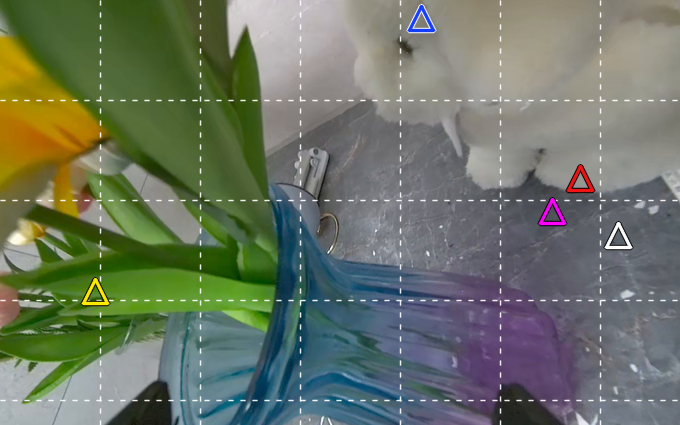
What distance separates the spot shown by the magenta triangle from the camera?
It's roughly 274 millimeters from the lens.
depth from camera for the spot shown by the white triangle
It's 238 millimeters away.
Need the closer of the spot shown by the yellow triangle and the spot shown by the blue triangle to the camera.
The spot shown by the yellow triangle is the nearer one.
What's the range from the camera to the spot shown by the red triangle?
The depth is 241 millimeters.
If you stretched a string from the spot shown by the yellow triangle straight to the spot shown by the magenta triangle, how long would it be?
The distance is about 283 millimeters.
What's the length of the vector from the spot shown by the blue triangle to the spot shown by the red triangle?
approx 161 millimeters
